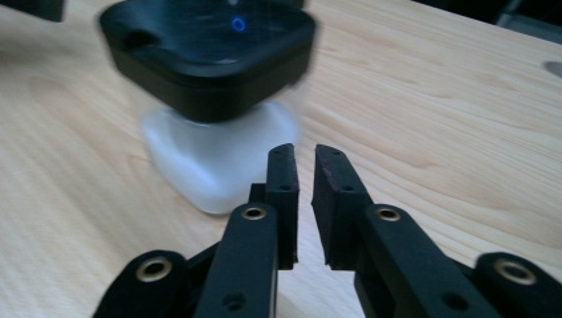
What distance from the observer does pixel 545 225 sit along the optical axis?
0.17m

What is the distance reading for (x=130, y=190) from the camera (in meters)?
0.16

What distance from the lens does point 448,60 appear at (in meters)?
0.30

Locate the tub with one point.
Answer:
(212, 100)

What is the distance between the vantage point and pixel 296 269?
0.14m

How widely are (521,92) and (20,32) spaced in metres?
0.48

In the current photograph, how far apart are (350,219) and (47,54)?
302 millimetres

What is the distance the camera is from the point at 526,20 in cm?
121.5

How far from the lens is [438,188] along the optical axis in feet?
0.59

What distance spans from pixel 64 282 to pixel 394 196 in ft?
0.56

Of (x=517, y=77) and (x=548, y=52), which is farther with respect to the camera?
(x=548, y=52)

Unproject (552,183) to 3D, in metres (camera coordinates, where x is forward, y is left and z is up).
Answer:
(0.190, -0.180, -0.016)

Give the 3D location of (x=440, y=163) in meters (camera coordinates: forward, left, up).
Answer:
(0.195, -0.109, -0.003)

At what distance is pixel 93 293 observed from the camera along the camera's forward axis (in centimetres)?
12.2

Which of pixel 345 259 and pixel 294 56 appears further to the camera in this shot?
pixel 294 56

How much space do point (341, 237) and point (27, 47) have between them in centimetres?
32.5

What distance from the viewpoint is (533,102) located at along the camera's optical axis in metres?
0.26

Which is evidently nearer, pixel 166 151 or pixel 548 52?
pixel 166 151
